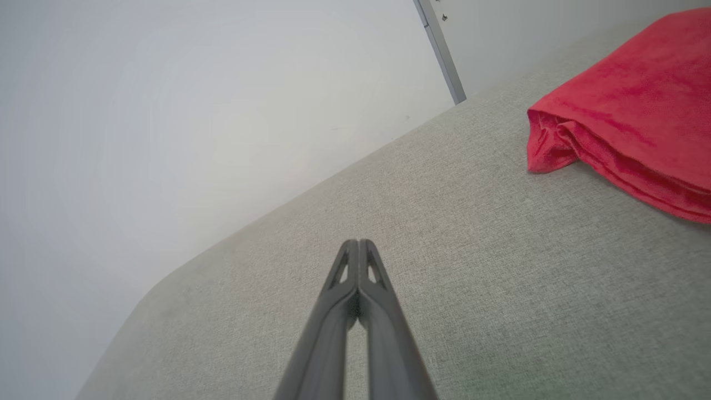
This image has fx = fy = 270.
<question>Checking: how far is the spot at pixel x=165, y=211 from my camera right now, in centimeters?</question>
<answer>Approximately 61 cm.</answer>
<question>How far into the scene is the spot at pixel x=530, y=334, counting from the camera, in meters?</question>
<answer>I'd say 0.15 m.</answer>
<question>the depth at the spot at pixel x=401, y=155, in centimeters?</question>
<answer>Roughly 36 cm from the viewpoint.</answer>
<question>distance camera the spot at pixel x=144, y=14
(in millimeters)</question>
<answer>About 484 mm.</answer>
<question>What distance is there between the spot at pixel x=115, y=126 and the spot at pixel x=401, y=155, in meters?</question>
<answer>Roughly 0.57 m.</answer>
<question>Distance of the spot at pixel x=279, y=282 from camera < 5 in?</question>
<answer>No.</answer>
